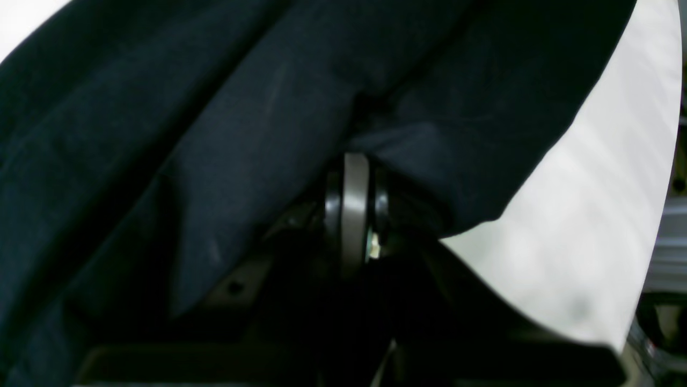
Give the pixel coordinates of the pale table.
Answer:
(591, 215)

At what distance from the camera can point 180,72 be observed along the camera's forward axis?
115mm

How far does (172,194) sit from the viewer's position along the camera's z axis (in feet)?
0.371

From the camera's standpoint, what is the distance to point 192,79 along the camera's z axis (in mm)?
116

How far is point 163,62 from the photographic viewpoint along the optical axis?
11.5cm

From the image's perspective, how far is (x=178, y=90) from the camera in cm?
11.5

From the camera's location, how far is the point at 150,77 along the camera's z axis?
11.3 centimetres

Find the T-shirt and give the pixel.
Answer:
(215, 135)

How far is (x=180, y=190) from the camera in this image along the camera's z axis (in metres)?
0.113

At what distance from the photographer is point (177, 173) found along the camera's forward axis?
114 mm
